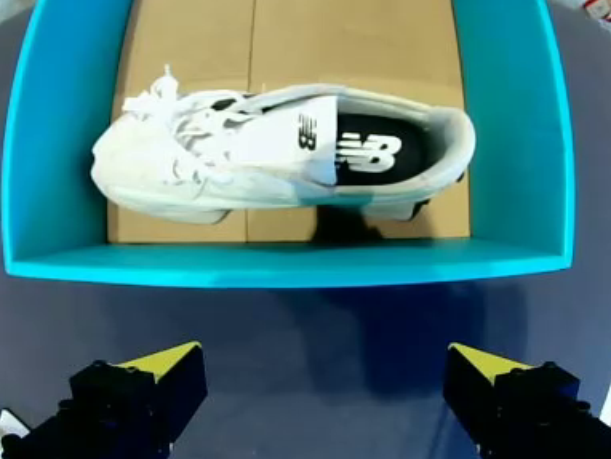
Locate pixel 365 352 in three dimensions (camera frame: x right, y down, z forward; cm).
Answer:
(5.7, 11.9, 30.6)

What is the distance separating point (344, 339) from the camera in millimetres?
305

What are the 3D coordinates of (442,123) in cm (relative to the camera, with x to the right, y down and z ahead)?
(8.6, -6.7, 19.4)

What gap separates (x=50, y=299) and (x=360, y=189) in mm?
360

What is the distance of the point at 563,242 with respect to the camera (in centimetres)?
16.6

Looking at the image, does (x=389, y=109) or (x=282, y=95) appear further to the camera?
(x=389, y=109)

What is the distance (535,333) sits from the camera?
0.31m

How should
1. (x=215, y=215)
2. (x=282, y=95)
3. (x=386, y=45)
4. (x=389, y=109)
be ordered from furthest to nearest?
(x=386, y=45)
(x=215, y=215)
(x=389, y=109)
(x=282, y=95)

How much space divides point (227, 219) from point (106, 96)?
7.07 inches

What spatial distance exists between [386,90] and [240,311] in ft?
0.81

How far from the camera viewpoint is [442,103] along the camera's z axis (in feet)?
0.95

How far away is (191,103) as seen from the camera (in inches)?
7.99

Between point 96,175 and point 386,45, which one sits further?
point 386,45

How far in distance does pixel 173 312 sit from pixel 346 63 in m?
0.29

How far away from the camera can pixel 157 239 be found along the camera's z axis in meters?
0.29

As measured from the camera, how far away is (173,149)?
0.20 meters

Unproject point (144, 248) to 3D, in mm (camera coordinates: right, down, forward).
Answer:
(-136, 16, 262)

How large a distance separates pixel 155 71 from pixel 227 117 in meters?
0.16

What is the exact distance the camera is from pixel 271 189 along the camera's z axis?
0.627 feet

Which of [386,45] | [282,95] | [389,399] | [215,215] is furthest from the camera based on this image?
[389,399]

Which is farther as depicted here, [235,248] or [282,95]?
[235,248]

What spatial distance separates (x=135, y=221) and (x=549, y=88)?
35.8 cm

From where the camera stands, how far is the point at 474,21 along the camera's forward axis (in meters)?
0.25
